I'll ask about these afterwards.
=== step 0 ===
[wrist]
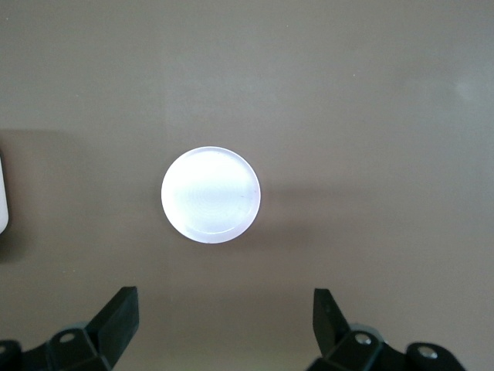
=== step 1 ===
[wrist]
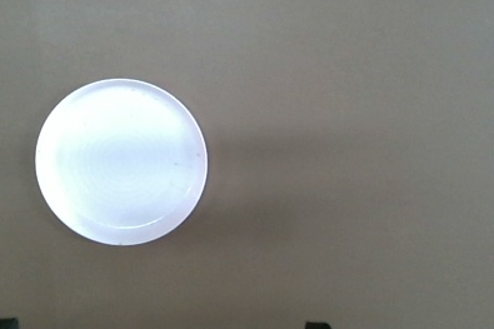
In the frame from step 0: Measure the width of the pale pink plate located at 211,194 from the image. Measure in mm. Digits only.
186
